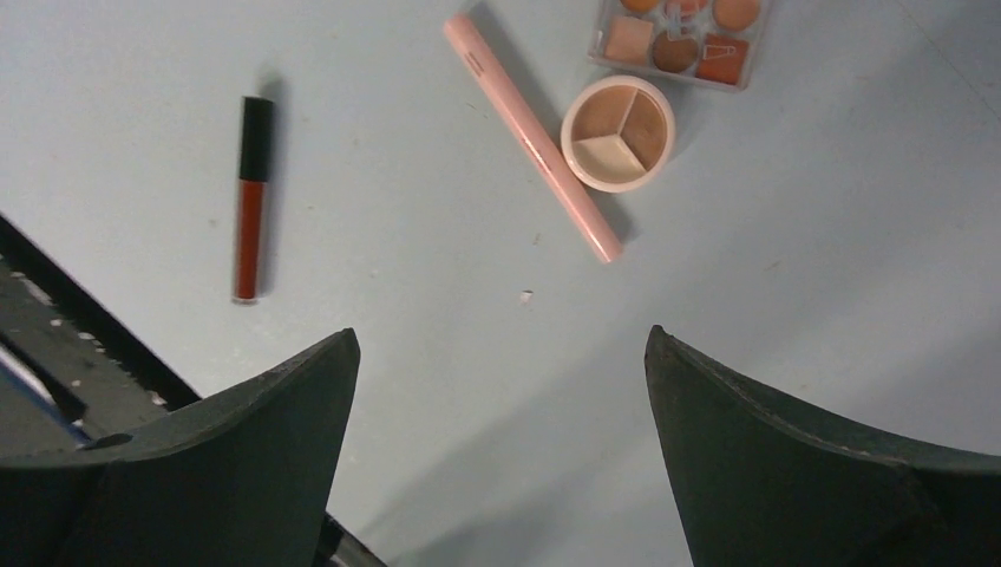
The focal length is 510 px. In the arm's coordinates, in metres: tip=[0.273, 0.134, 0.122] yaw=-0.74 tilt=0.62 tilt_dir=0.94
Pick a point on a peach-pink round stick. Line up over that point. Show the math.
Peach-pink round stick: at (464, 36)
Where the gripper would land: (516, 256)
Gap right in the image: about -0.023 m
Gap up in the image: about 0.101 m
Image right, in the arm's axes = (cos(yaw), sin(yaw)) = (cos(-0.74), sin(-0.74)) = (0.738, -0.674)
Image up, in the arm's axes = (-sin(yaw), cos(yaw)) = (0.674, 0.738)
Move = gap right * image right + gap up * image up = -0.023 * (0.738, -0.674) + 0.101 * (0.674, 0.738) = (0.051, 0.090) m
Target = tip + move = (0.273, 0.134) + (0.051, 0.090) = (0.324, 0.224) m
Distance to move = sqrt(0.051^2 + 0.090^2) = 0.103 m
Lined up already (within 0.02 m)? 0.103 >= 0.02, so no
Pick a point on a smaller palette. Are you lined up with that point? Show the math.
Smaller palette: at (686, 40)
Where the gripper would land: (516, 256)
Gap right in the image: about 0.072 m
Gap up in the image: about 0.099 m
Image right, in the arm's axes = (cos(yaw), sin(yaw)) = (cos(-0.74), sin(-0.74)) = (0.738, -0.674)
Image up, in the arm's axes = (-sin(yaw), cos(yaw)) = (0.674, 0.738)
Move = gap right * image right + gap up * image up = 0.072 * (0.738, -0.674) + 0.099 * (0.674, 0.738) = (0.120, 0.025) m
Target = tip + move = (0.273, 0.134) + (0.120, 0.025) = (0.393, 0.159) m
Distance to move = sqrt(0.120^2 + 0.025^2) = 0.123 m
Lined up (within 0.02 m)? 0.123 >= 0.02, so no
